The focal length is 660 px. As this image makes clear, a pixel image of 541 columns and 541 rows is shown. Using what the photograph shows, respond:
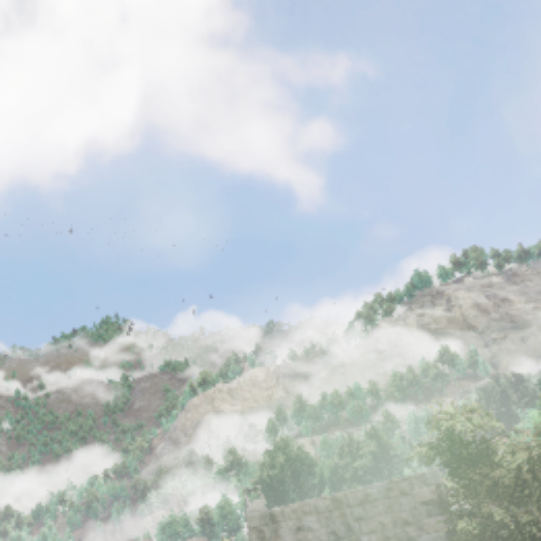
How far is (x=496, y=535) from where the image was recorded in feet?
59.3

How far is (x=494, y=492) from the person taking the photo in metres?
19.0

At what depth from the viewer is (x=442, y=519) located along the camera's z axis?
64.0 ft

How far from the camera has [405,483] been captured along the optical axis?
20.1 metres

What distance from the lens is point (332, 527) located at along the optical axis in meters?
19.9

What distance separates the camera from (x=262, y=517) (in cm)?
2035
